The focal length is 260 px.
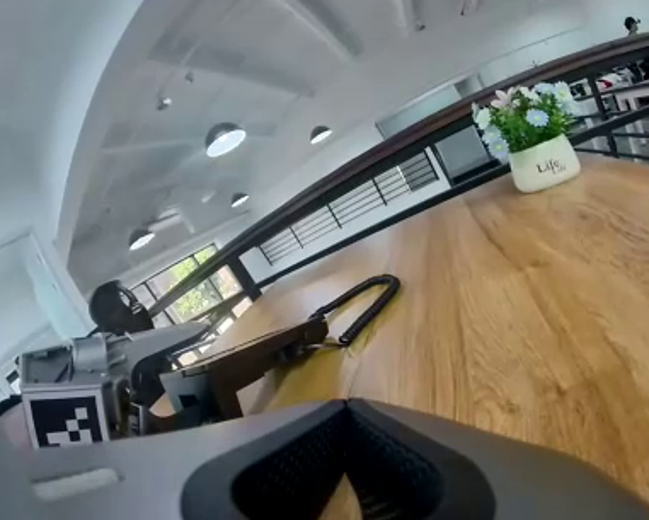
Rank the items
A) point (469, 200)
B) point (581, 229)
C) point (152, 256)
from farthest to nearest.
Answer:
point (152, 256) > point (469, 200) > point (581, 229)

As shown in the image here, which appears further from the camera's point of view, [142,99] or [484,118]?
[142,99]

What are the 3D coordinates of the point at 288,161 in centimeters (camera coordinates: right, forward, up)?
(-87.5, 600.8, 236.8)

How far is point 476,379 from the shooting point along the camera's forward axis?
165 millimetres

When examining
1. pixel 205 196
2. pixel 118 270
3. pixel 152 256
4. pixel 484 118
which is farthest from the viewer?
pixel 205 196

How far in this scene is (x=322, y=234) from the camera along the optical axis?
21.878 feet

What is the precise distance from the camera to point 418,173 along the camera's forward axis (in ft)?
16.193

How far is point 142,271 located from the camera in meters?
4.809

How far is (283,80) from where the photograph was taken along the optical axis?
4367mm

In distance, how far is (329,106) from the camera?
5.118 metres

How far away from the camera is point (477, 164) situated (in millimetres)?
4323

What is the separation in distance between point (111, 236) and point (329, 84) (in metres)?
5.234

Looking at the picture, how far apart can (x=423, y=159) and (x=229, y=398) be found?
18.072 ft

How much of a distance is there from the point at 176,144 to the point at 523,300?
5.157m

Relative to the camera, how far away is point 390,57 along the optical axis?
14.235 ft

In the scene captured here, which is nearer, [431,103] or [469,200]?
[469,200]

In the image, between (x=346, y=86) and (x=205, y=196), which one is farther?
(x=205, y=196)

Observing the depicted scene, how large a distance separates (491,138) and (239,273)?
3.793ft

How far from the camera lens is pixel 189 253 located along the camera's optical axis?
217.23 inches

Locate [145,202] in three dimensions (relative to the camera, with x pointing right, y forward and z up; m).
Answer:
(-3.579, 4.636, 1.174)

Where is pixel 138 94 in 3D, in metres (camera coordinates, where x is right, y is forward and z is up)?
(-2.368, 2.620, 2.087)

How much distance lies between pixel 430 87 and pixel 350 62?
1.736m

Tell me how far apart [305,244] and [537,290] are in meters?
6.832
